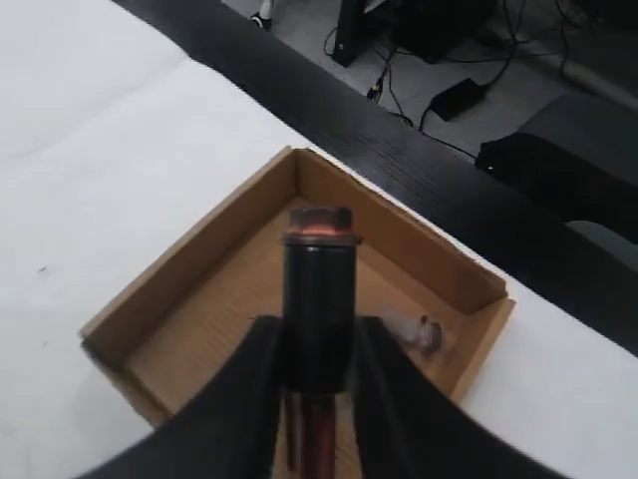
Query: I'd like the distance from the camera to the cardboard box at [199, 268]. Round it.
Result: roughly 29 cm
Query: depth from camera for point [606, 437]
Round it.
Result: roughly 28 cm
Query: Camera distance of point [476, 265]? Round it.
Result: roughly 28 cm
